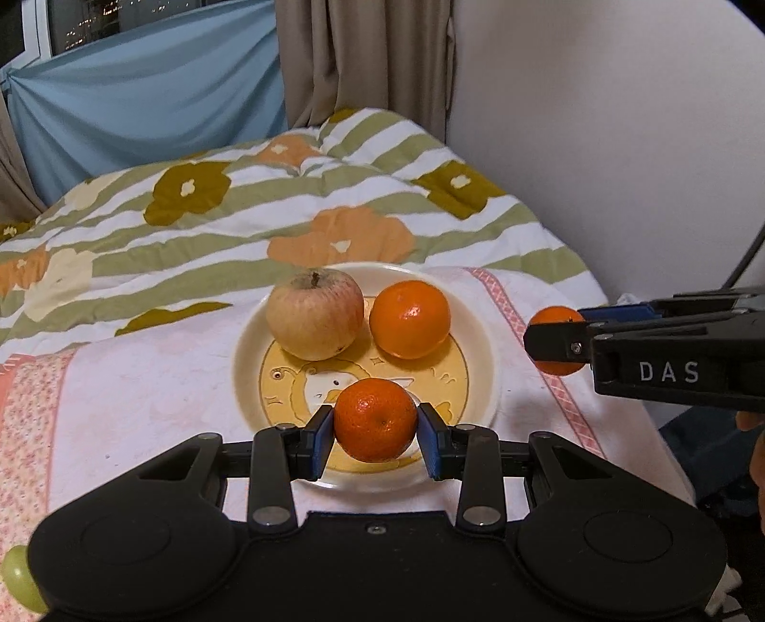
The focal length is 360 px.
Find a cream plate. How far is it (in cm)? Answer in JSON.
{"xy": [277, 387], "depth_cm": 26.4}
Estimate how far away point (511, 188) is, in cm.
105.5
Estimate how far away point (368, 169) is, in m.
0.791
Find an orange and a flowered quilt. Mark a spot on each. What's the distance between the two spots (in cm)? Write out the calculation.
Orange: pixel (376, 415), depth: about 13.4 cm
Flowered quilt: pixel (160, 242), depth: about 66.7 cm
Difference in the image plane: about 52.9 cm
Depth difference = 66.7 - 13.4 = 53.3 cm
Distance = sqrt(difference in the image plane^2 + depth difference^2) = sqrt(52.9^2 + 53.3^2) = 75.1 cm
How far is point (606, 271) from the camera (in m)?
0.794
